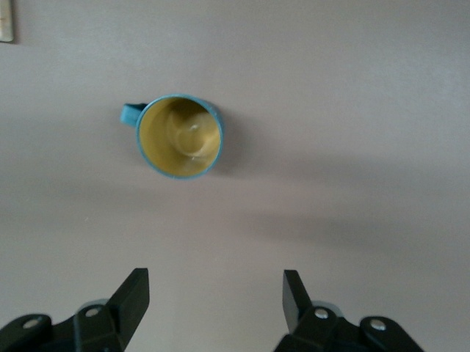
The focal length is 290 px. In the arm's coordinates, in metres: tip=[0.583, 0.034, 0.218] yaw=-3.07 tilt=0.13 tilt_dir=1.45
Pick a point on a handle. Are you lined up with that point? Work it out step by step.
Handle: pixel (131, 111)
Spot straight below the gripper: (231, 181)
Offset right in the picture: about -0.096 m
Offset up in the picture: about 0.094 m
Picture right, in the arm's axes = (cos(yaw), sin(yaw)) = (cos(-3.07), sin(-3.07)) = (-0.997, -0.072)
Picture up, in the arm's axes = (-sin(yaw), cos(yaw)) = (0.072, -0.997)
Move = offset right * picture right + offset up * picture up = -0.096 * (-0.997, -0.072) + 0.094 * (0.072, -0.997) = (0.102, -0.087) m
New position = tip + move = (0.583, 0.034) + (0.102, -0.087) = (0.685, -0.053) m
Distance to move = sqrt(0.102^2 + (-0.087)^2) = 0.134 m
Lined up (within 0.02 m)? 0.134 >= 0.02, so no
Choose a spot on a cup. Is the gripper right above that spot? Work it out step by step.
Cup: pixel (180, 126)
Spot straight below the gripper: (231, 181)
Offset right in the picture: about -0.065 m
Offset up in the picture: about 0.075 m
Picture right, in the arm's axes = (cos(yaw), sin(yaw)) = (cos(-3.07), sin(-3.07)) = (-0.997, -0.072)
Picture up, in the arm's axes = (-sin(yaw), cos(yaw)) = (0.072, -0.997)
Move = offset right * picture right + offset up * picture up = -0.065 * (-0.997, -0.072) + 0.075 * (0.072, -0.997) = (0.070, -0.070) m
New position = tip + move = (0.583, 0.034) + (0.070, -0.070) = (0.653, -0.036) m
Distance to move = sqrt(0.070^2 + (-0.070)^2) = 0.099 m
Lined up (within 0.02 m)? 0.099 >= 0.02, so no
